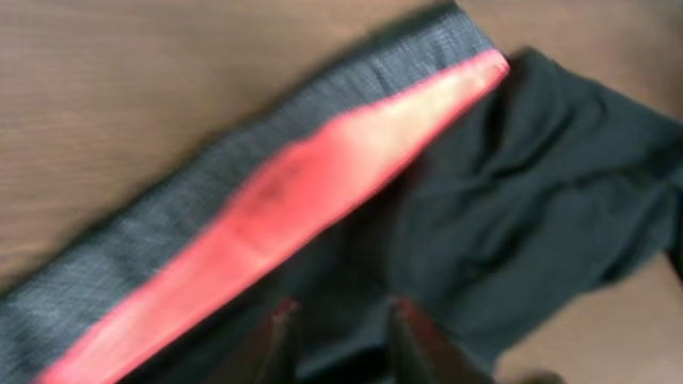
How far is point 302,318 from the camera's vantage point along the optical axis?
7.61 inches

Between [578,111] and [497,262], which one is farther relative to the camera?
[578,111]

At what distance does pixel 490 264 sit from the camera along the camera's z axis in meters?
0.224

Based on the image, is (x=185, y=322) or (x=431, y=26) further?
(x=431, y=26)

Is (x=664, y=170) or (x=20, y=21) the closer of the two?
(x=20, y=21)

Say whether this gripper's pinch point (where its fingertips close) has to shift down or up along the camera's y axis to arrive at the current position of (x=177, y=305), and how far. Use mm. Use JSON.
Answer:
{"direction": "down", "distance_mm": 27}

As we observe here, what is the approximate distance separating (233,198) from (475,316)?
164mm

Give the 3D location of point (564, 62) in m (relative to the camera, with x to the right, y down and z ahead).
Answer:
(0.185, -0.109, 0.289)

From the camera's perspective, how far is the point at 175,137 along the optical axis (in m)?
0.211

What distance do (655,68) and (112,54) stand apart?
436 mm

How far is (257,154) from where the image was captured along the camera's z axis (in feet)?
0.691

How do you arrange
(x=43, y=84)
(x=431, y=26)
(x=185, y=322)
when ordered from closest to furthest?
(x=185, y=322)
(x=43, y=84)
(x=431, y=26)

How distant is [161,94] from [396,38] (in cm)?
16.6

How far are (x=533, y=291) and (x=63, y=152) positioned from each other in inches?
11.76

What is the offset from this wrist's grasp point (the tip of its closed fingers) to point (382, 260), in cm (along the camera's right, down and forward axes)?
(2.4, 0.7, 11.3)

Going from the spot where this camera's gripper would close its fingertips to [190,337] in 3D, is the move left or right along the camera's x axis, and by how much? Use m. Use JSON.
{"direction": "left", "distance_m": 0.080}

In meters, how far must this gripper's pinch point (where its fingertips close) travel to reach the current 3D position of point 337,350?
0.106

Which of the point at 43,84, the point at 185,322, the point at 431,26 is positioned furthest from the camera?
the point at 431,26

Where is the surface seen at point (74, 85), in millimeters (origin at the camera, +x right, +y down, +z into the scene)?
(-162, -64, 206)

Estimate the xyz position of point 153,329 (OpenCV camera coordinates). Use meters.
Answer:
(-0.098, 0.071, 0.177)

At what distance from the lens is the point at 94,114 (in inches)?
8.04

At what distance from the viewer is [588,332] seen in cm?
23.5

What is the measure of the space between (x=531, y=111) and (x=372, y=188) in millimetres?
144

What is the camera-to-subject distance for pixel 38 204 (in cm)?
18.8

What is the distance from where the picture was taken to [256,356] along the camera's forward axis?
0.203ft

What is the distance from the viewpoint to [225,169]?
0.205m

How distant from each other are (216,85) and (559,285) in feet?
0.861
